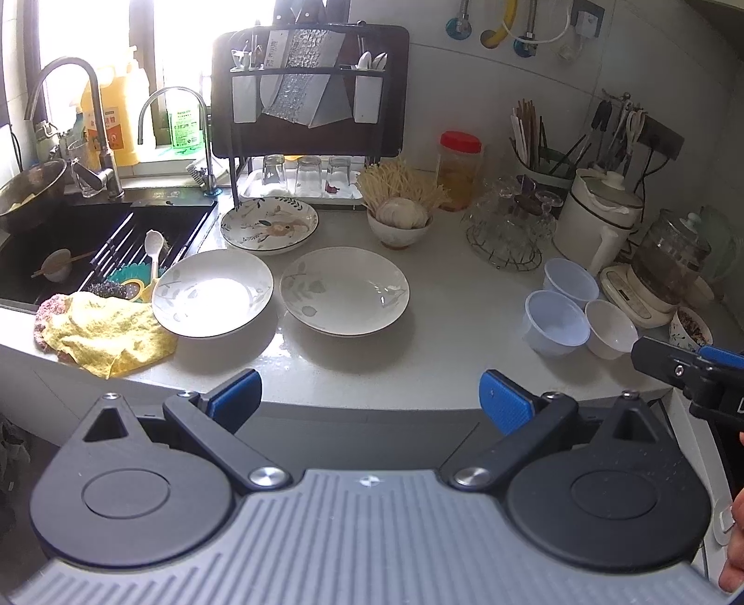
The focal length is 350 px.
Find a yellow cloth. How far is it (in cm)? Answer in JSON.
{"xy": [112, 337], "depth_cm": 40.3}
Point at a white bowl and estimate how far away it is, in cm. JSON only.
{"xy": [605, 318], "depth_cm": 52.7}
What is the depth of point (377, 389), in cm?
41.9
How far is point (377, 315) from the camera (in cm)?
49.4
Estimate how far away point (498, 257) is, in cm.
64.2
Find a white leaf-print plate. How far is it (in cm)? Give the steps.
Pixel: (347, 292)
Endpoints: (280, 292), (408, 292)
Apparent size = 408 − 280 = 128 px
Actual size ≈ 18.3 cm
Depth = focal length × actual size ÷ apparent size = 350 × 18.3 ÷ 128 = 50.0 cm
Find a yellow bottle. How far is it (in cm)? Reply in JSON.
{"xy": [125, 84], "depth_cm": 59.0}
